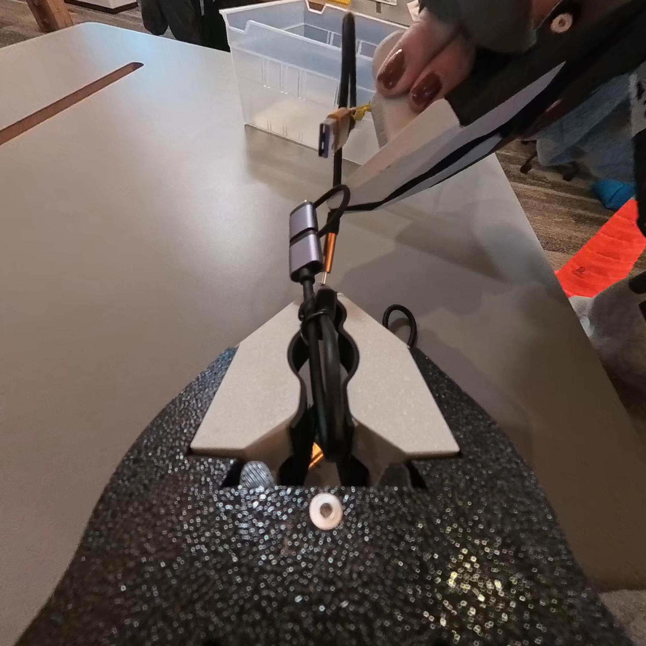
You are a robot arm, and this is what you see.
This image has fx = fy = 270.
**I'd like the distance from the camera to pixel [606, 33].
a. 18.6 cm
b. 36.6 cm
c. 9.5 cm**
c

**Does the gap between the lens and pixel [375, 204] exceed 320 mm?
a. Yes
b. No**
b

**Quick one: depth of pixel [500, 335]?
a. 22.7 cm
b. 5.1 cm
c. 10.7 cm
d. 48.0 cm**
a

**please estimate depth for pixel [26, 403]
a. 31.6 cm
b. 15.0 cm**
b

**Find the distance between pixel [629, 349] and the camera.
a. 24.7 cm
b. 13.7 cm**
a

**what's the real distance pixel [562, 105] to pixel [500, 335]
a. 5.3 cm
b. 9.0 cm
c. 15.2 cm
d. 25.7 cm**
c

